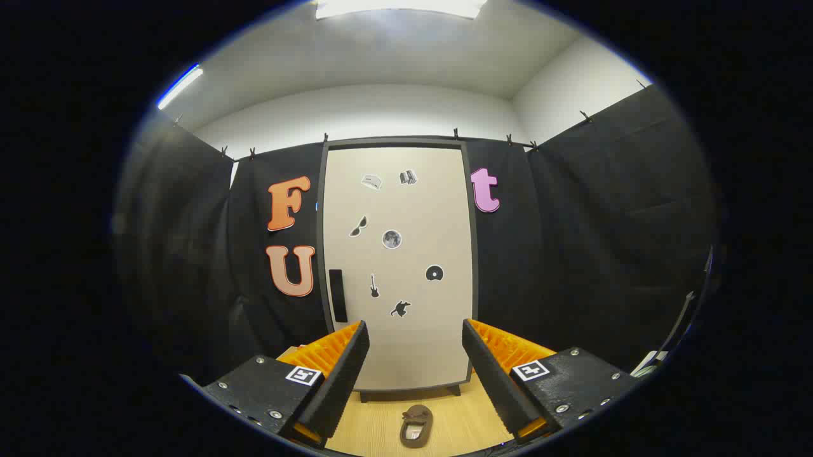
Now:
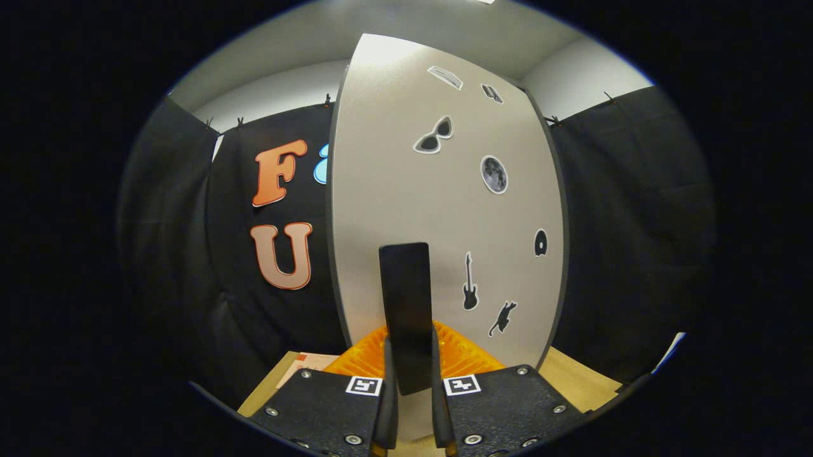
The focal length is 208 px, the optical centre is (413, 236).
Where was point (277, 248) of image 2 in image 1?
[287, 264]
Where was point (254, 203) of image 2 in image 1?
[269, 228]
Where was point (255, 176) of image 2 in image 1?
[268, 205]
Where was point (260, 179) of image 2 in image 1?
[273, 209]
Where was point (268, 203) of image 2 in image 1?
[281, 229]
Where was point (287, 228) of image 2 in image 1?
[295, 249]
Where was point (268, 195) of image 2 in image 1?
[280, 222]
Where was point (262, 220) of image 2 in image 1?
[275, 241]
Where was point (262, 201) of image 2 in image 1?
[275, 227]
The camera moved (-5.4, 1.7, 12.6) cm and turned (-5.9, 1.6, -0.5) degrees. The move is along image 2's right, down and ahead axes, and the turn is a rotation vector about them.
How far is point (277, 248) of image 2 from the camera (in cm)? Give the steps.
In image 1: (287, 264)
Lens distortion: too large to triangulate
Depth by eye ≈ 71.1 cm
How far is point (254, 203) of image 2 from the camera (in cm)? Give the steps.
In image 1: (269, 228)
Lens distortion: too large to triangulate
Depth by eye ≈ 69.9 cm
